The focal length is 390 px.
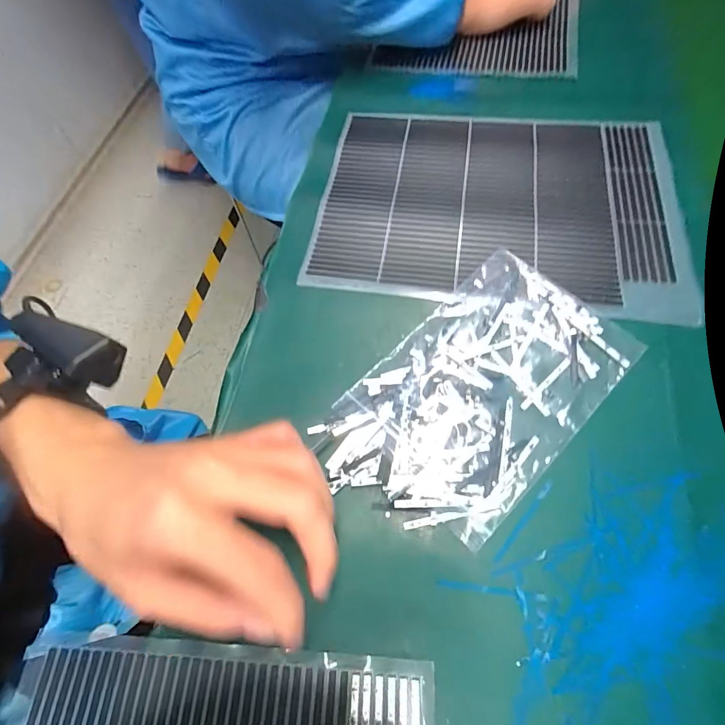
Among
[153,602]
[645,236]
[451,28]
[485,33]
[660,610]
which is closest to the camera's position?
[153,602]

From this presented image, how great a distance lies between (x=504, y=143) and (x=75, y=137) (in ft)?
4.76

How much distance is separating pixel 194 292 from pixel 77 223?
0.54 meters

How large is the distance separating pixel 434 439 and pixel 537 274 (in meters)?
0.16

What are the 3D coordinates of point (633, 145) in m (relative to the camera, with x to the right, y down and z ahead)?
(0.257, -0.205, 0.366)

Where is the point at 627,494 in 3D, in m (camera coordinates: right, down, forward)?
(0.165, 0.082, 0.239)

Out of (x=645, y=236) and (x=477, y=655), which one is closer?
(x=477, y=655)

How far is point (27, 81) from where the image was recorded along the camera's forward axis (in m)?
1.10

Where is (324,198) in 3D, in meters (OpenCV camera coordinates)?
(-0.035, -0.152, 0.357)

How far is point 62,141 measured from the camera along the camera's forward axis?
1.24 metres

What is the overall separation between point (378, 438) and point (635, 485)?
0.535ft

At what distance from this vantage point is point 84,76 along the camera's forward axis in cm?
110.6

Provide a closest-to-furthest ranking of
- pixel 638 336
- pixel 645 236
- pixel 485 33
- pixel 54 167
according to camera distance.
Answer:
pixel 638 336 → pixel 645 236 → pixel 485 33 → pixel 54 167

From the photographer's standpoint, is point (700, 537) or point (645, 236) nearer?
point (700, 537)

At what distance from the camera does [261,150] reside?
0.62 metres

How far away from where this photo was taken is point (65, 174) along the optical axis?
1.31 metres

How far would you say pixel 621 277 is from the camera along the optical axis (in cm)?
30.5

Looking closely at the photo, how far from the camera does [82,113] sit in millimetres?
1184

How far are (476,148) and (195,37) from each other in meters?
0.46

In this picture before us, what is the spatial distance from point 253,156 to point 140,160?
981 millimetres

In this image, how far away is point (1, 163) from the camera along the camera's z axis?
1.25m

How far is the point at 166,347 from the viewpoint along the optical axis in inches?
42.83

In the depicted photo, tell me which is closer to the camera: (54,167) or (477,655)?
(477,655)
